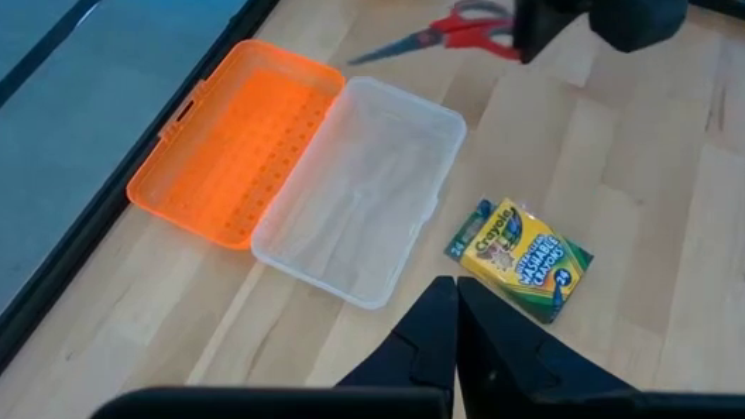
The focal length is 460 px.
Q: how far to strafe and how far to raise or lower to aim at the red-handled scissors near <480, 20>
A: right by 4.8 cm, then up by 8.5 cm
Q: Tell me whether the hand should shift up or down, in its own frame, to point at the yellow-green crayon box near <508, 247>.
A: down
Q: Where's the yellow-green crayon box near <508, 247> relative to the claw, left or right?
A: right
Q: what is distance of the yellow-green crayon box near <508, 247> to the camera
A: 41.3 cm
